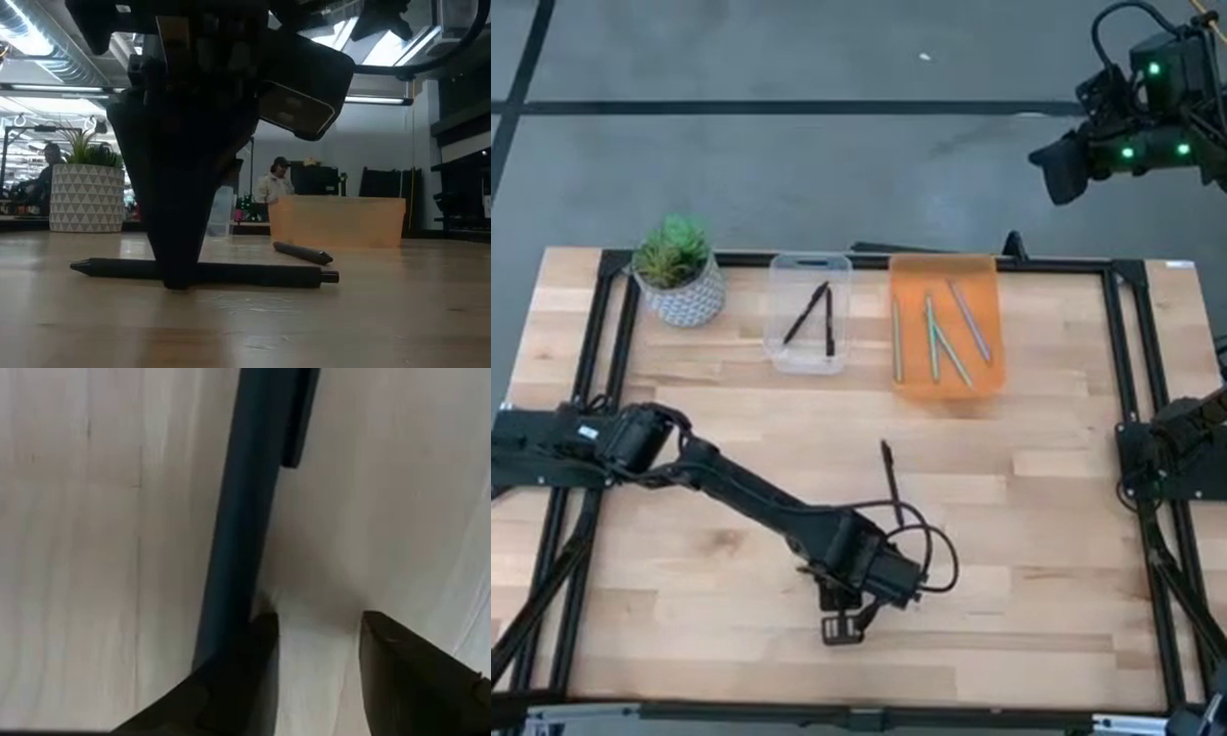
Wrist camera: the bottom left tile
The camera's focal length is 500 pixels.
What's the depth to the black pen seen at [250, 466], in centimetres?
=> 9.3 cm
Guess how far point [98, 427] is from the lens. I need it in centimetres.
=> 9.3 cm
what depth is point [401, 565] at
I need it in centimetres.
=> 10.7 cm
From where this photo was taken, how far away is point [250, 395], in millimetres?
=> 89 mm
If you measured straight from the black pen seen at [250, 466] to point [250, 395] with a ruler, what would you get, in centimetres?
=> 1.3 cm
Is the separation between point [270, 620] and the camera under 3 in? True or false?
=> false
